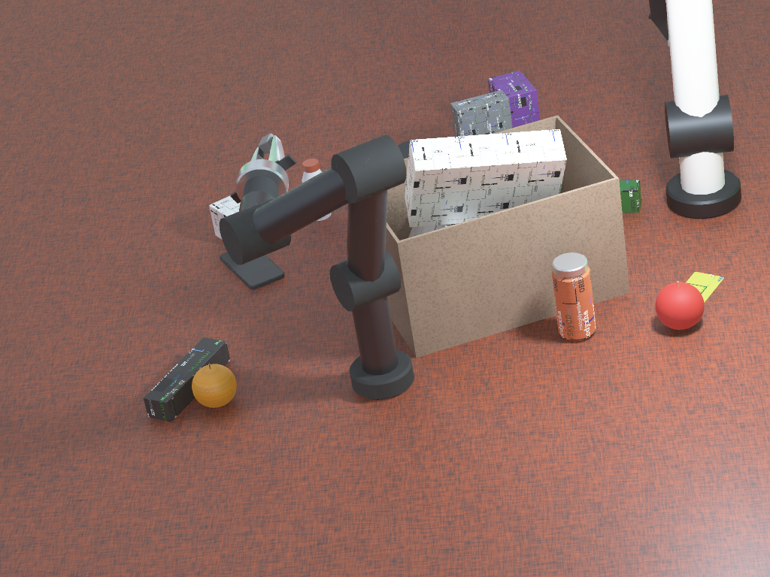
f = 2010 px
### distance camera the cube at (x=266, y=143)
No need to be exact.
11 ft from the camera.

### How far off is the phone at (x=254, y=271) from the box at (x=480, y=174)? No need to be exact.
They're about 2 ft apart.

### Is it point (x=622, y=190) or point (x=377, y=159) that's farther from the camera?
That would be point (x=622, y=190).

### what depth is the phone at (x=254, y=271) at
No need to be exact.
Roughly 12 ft from the viewpoint.

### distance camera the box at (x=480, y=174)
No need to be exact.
About 10 ft from the camera.

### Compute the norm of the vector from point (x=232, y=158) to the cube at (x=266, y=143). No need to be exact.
Approximately 2 ft.

